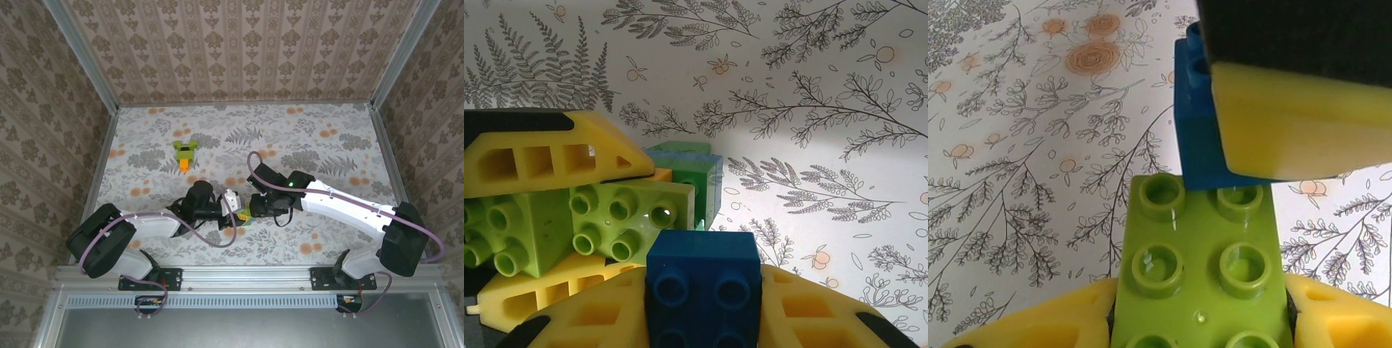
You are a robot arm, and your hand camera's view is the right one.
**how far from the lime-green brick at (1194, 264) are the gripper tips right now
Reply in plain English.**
The gap between the jaw tips and the lime-green brick at (1194, 264) is about 0.020 m.

